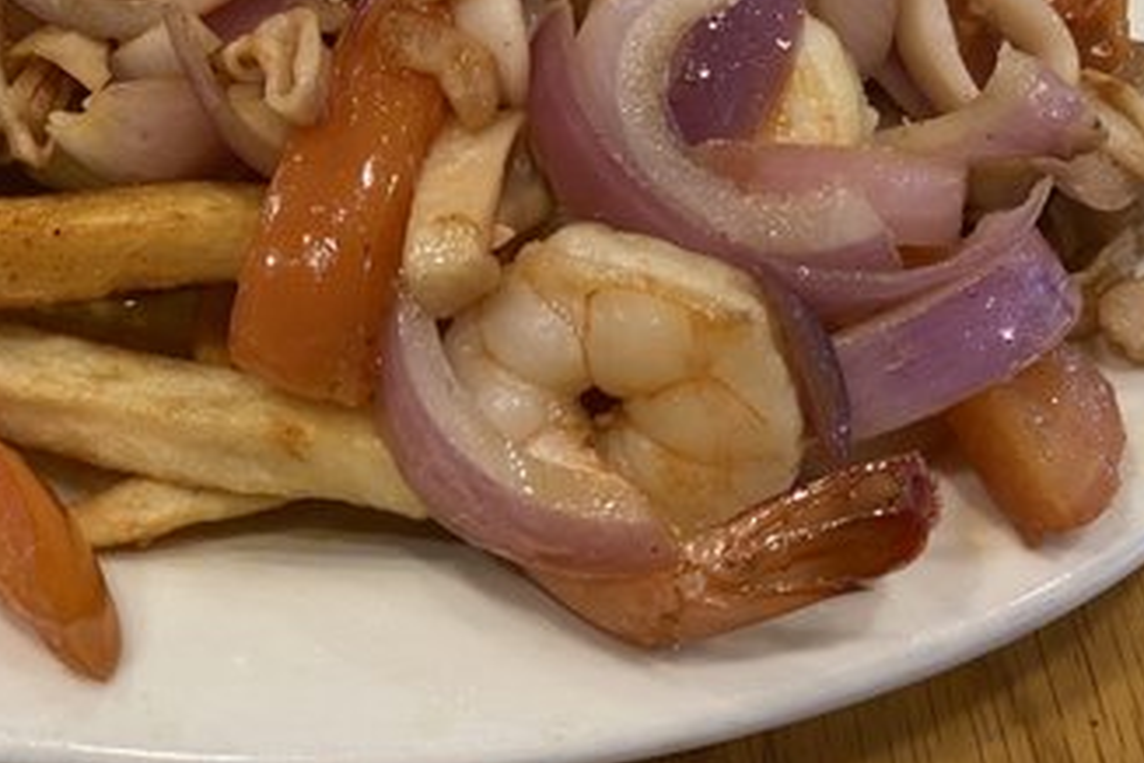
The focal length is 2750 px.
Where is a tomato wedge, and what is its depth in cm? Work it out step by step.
Location: (337, 229)
Opposite edges: (288, 390), (390, 12)
Size in pixels = √((390 - 288)² + (390 - 12)²) = 392 px
True size ≈ 5.2 cm
Depth = focal length × true size / size in pixels = 2750 × 5.2 / 392 = 36.5 cm
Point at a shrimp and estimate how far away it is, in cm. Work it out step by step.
Location: (676, 439)
Opposite edges: (509, 271), (837, 593)
Size in pixels = √((837 - 509)² + (593 - 271)²) = 460 px
True size ≈ 5.9 cm
Depth = focal length × true size / size in pixels = 2750 × 5.9 / 460 = 35.3 cm
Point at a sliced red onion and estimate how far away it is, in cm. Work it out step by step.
Location: (641, 138)
Opposite edges: (547, 15), (886, 267)
Size in pixels = √((886 - 547)² + (267 - 15)²) = 422 px
True size ≈ 5.6 cm
Depth = focal length × true size / size in pixels = 2750 × 5.6 / 422 = 36.5 cm
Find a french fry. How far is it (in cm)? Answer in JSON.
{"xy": [124, 404], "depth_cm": 36.9}
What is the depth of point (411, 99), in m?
0.371
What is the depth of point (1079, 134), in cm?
38.0
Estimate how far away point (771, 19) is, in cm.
38.3
